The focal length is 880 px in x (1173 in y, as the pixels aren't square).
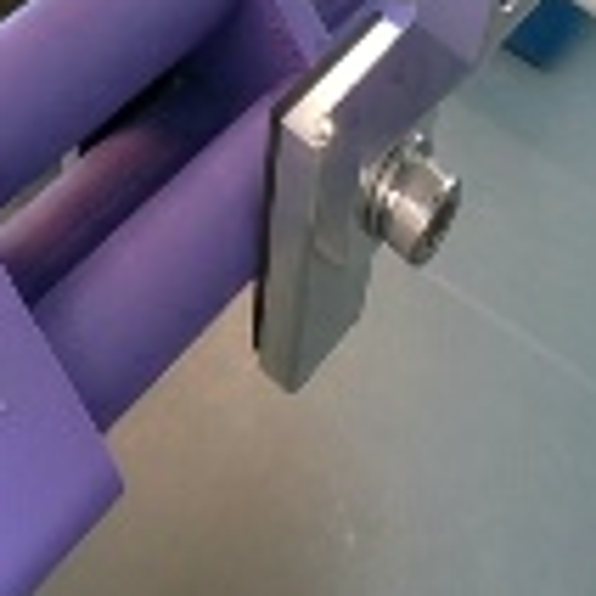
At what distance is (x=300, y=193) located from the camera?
0.119 m

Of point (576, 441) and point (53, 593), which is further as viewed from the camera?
point (576, 441)

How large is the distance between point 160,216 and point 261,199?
0.052 feet

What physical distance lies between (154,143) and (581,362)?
0.572ft

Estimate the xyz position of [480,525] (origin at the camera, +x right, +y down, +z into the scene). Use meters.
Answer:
(0.049, 0.046, 0.244)

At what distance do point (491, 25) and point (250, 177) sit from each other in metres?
0.036

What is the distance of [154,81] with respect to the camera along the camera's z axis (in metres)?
0.146

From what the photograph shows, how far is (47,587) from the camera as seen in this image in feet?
0.726

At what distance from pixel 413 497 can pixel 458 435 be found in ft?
0.070

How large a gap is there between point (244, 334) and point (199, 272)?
145 mm

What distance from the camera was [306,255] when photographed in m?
0.124

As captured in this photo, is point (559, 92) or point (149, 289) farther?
point (559, 92)

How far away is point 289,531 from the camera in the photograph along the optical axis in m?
0.237

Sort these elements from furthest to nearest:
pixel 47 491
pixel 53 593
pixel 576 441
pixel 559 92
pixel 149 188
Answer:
pixel 559 92
pixel 576 441
pixel 53 593
pixel 149 188
pixel 47 491

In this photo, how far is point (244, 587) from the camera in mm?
227

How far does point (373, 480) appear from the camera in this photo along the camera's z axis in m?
0.247

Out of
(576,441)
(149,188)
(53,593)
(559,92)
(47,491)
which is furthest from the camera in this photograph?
(559,92)

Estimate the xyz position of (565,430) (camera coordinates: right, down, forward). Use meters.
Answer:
(0.075, 0.029, 0.262)

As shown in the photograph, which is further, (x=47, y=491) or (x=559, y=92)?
(x=559, y=92)

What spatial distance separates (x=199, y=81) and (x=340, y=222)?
0.037m

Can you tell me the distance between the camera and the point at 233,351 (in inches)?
10.45

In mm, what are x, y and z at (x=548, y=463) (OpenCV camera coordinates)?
(69, 35, 255)

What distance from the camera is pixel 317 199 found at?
118 millimetres
